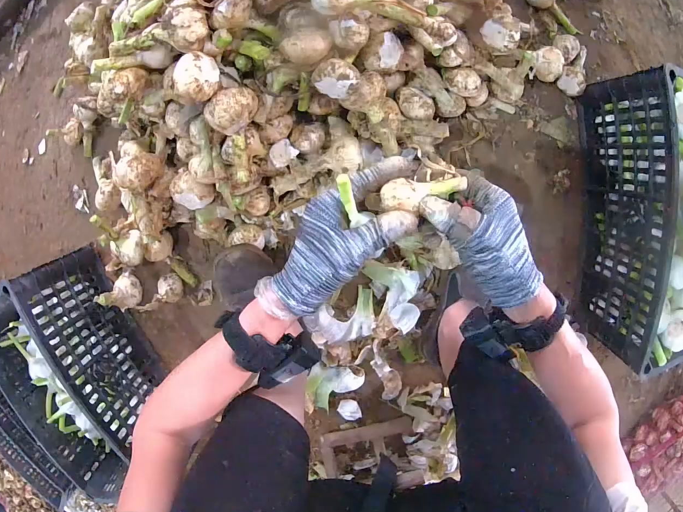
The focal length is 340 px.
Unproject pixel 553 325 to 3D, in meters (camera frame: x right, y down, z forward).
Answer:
(0.196, 0.064, 0.258)

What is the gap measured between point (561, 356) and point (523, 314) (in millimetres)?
64

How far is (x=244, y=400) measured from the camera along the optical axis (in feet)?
1.092

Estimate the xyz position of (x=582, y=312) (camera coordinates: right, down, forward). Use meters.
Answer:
(0.449, 0.105, 0.496)

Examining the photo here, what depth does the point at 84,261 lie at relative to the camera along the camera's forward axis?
0.477 metres

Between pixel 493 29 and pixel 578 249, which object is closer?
pixel 493 29

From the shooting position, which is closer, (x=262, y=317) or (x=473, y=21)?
(x=262, y=317)

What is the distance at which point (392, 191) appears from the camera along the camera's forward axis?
0.261 metres

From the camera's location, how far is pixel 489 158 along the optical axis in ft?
1.535

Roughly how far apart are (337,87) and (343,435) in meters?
0.600

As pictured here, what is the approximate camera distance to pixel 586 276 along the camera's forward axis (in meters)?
0.484

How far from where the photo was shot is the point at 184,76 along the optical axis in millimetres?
259

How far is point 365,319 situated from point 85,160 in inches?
22.99

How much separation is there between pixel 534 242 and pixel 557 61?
309 millimetres

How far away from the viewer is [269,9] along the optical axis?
0.279 metres

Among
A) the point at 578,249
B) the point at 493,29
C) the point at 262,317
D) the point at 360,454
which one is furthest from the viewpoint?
the point at 360,454

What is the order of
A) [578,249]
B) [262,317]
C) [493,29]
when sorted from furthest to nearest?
[578,249] → [493,29] → [262,317]

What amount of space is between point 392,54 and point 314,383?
470mm

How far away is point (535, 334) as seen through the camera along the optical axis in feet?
0.867

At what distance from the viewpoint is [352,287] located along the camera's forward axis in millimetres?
523

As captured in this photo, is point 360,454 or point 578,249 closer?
point 578,249

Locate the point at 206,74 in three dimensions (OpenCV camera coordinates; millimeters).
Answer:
(-131, -178, 272)

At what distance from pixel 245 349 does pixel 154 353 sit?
40.2 centimetres
